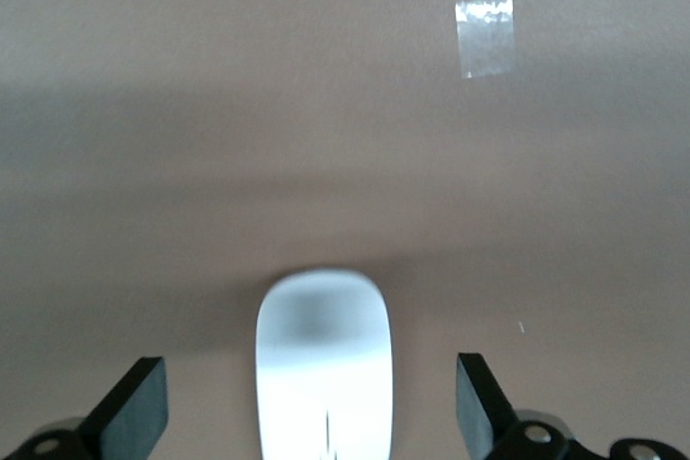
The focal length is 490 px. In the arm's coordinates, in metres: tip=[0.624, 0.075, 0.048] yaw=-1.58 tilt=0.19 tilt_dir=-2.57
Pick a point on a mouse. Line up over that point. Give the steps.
Mouse: at (324, 370)
Going straight down, the gripper lands at: (308, 298)
Offset right in the image: about 0.005 m
Offset up in the image: about -0.032 m
Image right, in the arm's axes = (cos(yaw), sin(yaw)) = (cos(-1.58), sin(-1.58)) = (-0.009, -1.000)
Image up, in the arm's axes = (-sin(yaw), cos(yaw)) = (1.000, -0.009)
Move = offset right * image right + offset up * image up = 0.005 * (-0.009, -1.000) + (-0.032) * (1.000, -0.009) = (-0.032, -0.005) m
Target = tip + move = (0.624, 0.075) + (-0.032, -0.005) = (0.592, 0.070) m
Length of the move = sqrt((-0.032)^2 + (-0.005)^2) = 0.032 m
Lined up to begin with (within 0.02 m)? 0.032 >= 0.02, so no
